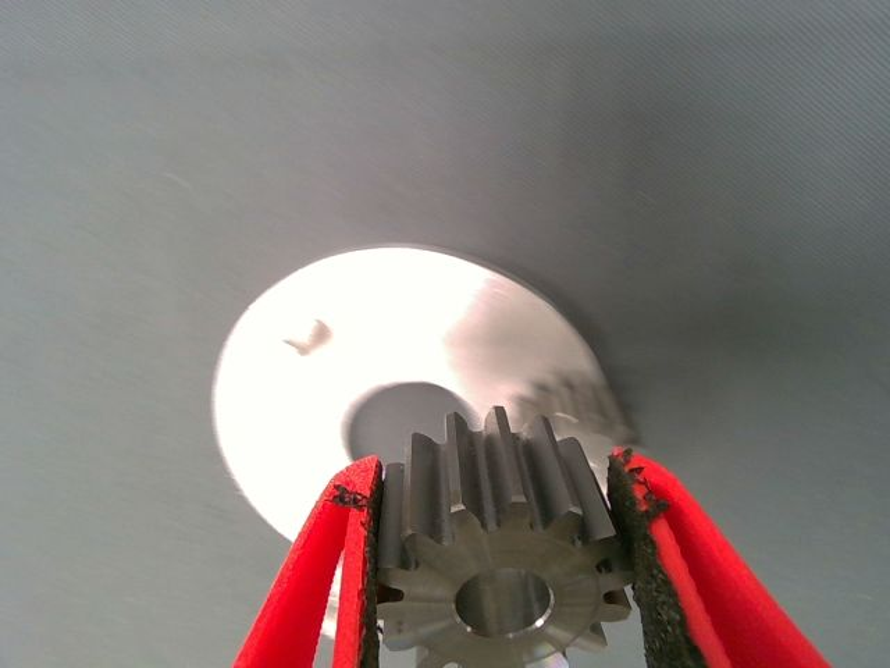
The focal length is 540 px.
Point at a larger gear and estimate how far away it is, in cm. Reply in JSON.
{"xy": [502, 567], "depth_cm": 8.0}
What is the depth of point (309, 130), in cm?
15.5
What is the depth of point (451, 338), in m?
0.17
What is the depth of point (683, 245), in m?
0.16
